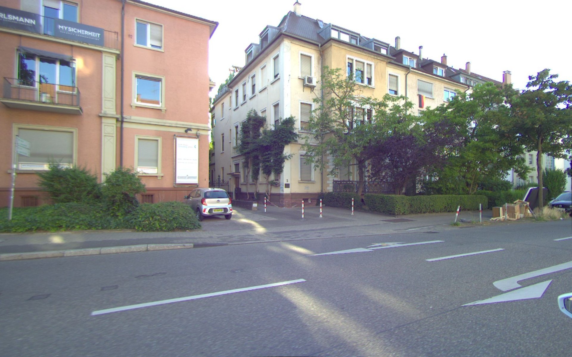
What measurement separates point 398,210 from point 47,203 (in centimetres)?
1599

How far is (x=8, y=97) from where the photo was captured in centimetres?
1232

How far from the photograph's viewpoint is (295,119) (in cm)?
2150

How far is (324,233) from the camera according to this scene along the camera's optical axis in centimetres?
1040

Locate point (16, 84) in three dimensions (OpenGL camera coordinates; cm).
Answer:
(-1233, 417, -1329)

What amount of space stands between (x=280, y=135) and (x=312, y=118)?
3211 millimetres

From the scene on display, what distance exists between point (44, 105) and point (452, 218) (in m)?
19.1

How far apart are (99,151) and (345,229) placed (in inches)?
497

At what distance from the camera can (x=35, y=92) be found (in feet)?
45.2

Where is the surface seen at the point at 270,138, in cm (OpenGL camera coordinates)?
(-130, 294, -2105)

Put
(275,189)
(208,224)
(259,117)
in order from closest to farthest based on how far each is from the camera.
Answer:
(208,224), (275,189), (259,117)

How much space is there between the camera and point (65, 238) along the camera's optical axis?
8442 mm

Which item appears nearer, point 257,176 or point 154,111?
point 154,111

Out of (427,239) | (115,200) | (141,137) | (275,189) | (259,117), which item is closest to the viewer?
(427,239)

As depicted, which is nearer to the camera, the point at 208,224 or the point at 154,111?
the point at 208,224

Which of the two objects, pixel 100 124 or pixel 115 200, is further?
pixel 100 124

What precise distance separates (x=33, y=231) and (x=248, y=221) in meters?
7.39

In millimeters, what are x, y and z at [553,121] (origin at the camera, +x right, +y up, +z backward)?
(13740, 2930, -15171)

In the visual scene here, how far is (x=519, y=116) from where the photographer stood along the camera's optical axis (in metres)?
17.8

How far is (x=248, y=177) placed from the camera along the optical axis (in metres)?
26.5

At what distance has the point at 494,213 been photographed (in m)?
16.4

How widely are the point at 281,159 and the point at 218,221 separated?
9.01m

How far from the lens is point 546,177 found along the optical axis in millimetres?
25603
